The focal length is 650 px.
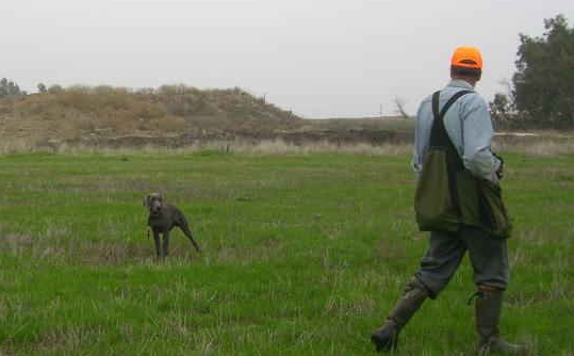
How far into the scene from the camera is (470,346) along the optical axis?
18.5 ft

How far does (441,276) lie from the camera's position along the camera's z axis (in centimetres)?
553

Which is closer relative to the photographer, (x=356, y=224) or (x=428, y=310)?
(x=428, y=310)

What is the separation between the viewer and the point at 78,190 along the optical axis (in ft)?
58.7

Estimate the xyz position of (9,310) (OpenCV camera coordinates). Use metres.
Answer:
(-2.61, 1.25, 6.18)

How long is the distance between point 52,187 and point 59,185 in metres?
0.33

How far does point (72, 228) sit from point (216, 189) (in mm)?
7482

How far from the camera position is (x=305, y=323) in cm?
612

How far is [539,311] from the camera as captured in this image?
6.61 meters

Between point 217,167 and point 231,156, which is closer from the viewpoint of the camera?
point 217,167

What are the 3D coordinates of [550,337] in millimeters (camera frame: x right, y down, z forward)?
(2387, 1445, 5876)

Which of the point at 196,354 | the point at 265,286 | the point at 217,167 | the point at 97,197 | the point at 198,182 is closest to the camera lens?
the point at 196,354

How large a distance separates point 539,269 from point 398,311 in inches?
150

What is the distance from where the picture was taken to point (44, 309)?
245 inches

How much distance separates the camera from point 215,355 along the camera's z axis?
5.08 meters

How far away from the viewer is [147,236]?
10621mm

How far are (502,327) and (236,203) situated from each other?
978 cm

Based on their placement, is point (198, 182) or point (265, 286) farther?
point (198, 182)

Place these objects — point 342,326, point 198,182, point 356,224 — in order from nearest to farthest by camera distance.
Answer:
point 342,326 < point 356,224 < point 198,182

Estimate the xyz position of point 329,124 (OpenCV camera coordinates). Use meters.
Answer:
(4.83, -6.09, 73.63)

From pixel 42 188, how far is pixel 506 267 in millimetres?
15500

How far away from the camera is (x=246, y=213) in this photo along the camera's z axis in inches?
537

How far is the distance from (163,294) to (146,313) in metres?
0.71
